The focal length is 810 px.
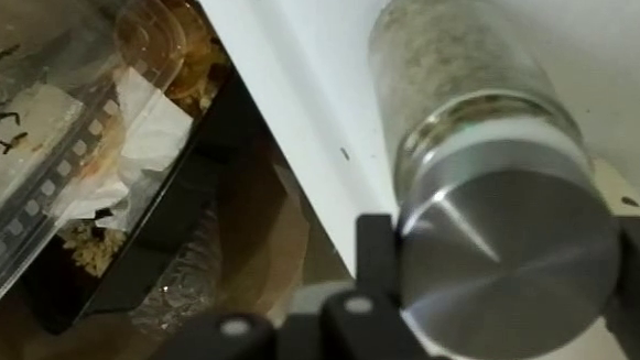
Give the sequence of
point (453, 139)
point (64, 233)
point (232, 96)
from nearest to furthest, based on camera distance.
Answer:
point (453, 139) < point (232, 96) < point (64, 233)

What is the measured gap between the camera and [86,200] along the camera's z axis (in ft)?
1.55

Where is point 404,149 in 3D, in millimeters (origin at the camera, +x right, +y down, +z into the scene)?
(19, -7, 176)

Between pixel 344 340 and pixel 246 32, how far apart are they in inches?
5.66

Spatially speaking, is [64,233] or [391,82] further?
[64,233]

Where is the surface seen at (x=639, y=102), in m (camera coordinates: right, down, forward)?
(0.103, -0.025, 0.257)

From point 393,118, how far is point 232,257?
0.35 metres

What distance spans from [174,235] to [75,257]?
0.08 m

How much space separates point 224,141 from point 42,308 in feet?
0.46

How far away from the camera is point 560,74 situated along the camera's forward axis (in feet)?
0.82

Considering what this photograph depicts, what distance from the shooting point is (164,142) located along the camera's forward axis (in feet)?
1.53

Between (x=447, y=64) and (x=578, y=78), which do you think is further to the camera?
(x=578, y=78)

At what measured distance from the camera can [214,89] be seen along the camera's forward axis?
1.532 ft

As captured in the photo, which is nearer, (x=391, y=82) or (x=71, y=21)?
(x=391, y=82)

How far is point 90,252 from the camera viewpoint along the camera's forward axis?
511 mm

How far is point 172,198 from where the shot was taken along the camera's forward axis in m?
0.46

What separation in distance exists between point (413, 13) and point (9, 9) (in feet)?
0.94

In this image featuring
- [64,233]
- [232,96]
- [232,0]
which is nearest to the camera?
[232,0]

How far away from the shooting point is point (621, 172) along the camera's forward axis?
27.1 centimetres

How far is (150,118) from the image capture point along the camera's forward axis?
47.3cm

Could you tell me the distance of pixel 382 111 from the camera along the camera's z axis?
20.7cm

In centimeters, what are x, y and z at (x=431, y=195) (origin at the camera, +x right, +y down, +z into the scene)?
(2.1, 0.3, 15.2)

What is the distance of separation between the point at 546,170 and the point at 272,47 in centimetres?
11.7
